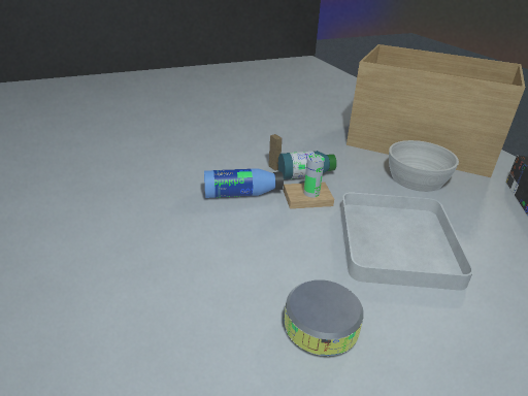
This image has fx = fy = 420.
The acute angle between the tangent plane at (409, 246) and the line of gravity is 90 degrees.
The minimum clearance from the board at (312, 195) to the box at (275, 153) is 70 millimetres.
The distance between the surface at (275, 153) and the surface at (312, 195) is 124 millimetres.
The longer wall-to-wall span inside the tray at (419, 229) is 174 millimetres.
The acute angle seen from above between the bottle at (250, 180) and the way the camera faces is 79 degrees.
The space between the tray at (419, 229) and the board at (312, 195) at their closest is 12 millimetres.
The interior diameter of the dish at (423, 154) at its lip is 111 millimetres.
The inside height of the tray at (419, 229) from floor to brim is 22 millimetres.
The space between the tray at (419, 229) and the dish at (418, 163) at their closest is 50 millimetres.
